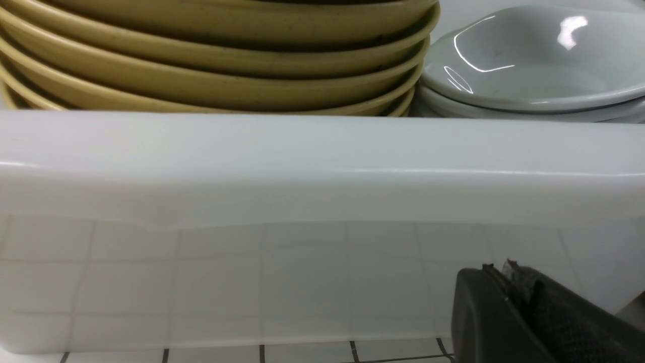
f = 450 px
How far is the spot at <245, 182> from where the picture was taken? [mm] Around 133 millimetres.
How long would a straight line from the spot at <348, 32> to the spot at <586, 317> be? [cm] Around 14.5 centimetres.
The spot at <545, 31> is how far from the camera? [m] Around 0.312 metres.
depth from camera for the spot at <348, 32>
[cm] Around 19.4 centimetres.
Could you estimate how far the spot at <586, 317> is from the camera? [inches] Around 3.5 inches.
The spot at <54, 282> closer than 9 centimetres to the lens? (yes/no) No.
